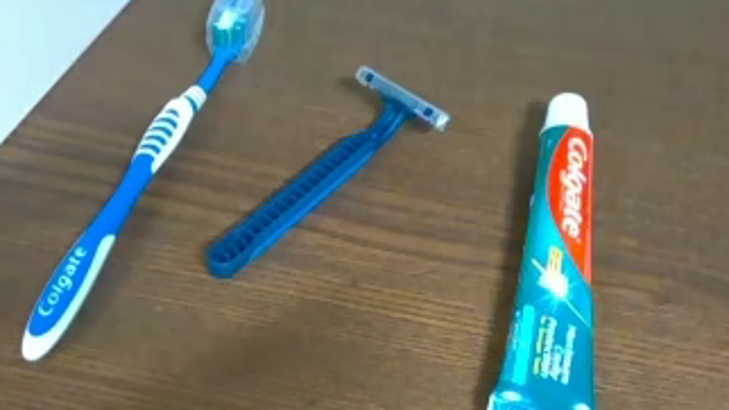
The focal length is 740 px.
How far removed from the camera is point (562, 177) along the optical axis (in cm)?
28.0

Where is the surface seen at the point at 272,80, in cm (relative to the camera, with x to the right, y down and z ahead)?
(-4.1, -5.6, 33.0)

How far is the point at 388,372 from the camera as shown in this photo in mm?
242

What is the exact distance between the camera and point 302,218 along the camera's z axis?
281mm

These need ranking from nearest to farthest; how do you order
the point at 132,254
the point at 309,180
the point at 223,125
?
the point at 132,254 → the point at 309,180 → the point at 223,125

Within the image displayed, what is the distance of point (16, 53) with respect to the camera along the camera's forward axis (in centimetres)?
28.4

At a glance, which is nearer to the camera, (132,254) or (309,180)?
(132,254)

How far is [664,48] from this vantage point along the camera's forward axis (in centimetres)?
37.2

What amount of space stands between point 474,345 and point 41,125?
195mm

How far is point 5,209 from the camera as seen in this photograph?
0.891ft

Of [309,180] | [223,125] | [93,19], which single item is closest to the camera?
[309,180]

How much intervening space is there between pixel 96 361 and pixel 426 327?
0.360ft

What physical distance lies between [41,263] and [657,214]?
236mm

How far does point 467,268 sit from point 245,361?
8.7cm

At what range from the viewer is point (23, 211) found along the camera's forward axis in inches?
10.72

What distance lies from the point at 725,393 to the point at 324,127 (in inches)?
7.13

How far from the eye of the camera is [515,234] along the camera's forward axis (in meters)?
0.284

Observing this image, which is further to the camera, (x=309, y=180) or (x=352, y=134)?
(x=352, y=134)

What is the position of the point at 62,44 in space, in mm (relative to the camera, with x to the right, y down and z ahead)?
(-130, -69, 314)

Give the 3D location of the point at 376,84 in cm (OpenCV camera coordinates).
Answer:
(0.5, -5.2, 31.9)

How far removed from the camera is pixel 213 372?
0.777ft

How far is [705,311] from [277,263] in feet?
0.514
